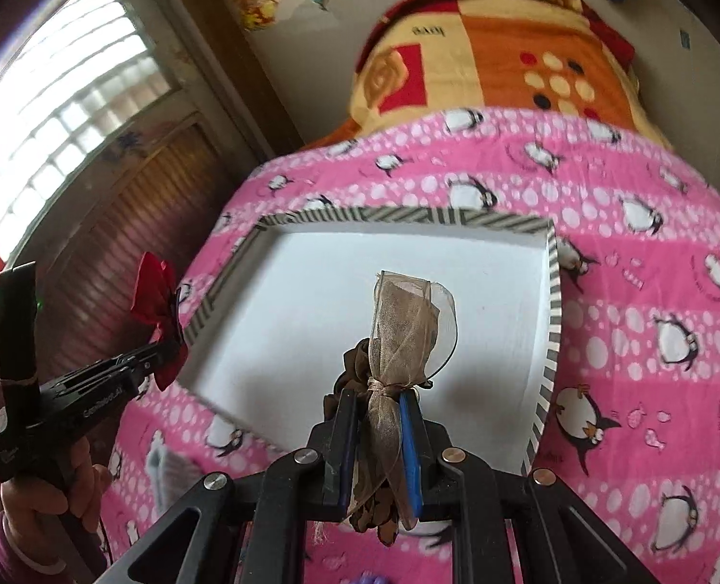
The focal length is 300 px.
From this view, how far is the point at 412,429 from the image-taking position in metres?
0.089

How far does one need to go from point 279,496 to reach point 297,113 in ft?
2.791

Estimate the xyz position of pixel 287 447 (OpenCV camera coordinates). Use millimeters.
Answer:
(-57, 118, 200)

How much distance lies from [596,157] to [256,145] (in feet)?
2.370

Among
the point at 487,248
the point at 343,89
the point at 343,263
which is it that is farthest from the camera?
the point at 343,89

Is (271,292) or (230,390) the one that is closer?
(230,390)

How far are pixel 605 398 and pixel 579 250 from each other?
13.4cm

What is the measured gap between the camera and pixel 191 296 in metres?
0.363

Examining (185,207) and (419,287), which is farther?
(185,207)

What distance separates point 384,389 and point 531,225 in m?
0.190

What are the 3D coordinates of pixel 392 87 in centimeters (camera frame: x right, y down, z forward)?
(4.8, -33.4, 39.6)

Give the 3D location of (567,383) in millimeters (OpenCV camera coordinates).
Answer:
(141, 58, 159)

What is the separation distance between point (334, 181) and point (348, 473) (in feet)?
1.246

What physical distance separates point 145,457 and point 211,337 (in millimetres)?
175

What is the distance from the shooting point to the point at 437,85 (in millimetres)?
358

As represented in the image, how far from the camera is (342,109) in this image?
0.657 m

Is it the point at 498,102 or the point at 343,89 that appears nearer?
the point at 498,102

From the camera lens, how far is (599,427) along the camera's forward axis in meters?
0.131

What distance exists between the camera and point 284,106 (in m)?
0.682

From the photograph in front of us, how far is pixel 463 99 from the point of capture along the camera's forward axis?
34.1 cm

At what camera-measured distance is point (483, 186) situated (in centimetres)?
28.2

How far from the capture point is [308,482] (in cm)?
6.7

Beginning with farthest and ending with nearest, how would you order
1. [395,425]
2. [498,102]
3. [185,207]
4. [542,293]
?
[185,207] > [498,102] > [542,293] > [395,425]
